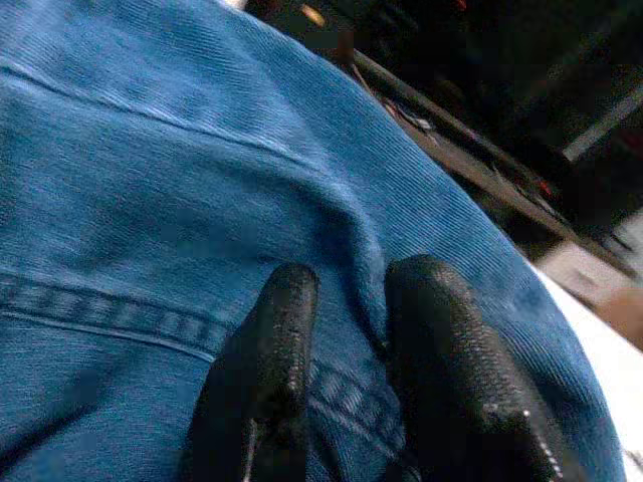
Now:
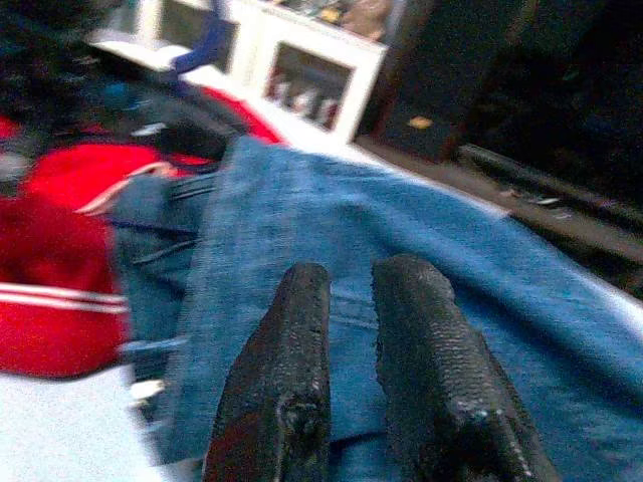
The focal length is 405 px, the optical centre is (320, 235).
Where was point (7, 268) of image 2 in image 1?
out of view
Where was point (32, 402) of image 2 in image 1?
out of view
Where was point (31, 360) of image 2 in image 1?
out of view
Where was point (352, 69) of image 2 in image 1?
out of view
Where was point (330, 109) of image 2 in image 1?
out of view
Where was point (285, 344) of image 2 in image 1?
on the gripper
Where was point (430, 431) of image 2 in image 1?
on the gripper
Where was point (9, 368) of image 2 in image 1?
out of view
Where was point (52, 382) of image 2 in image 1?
out of view
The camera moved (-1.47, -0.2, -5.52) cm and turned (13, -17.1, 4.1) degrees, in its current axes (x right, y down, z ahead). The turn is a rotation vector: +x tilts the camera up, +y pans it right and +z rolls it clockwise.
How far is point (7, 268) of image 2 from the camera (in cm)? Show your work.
In image 1: out of view, so can't triangulate
Estimated depth ≈ 21.7 cm
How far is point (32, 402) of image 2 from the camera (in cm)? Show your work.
In image 1: out of view, so can't triangulate
Estimated depth ≈ 18.7 cm
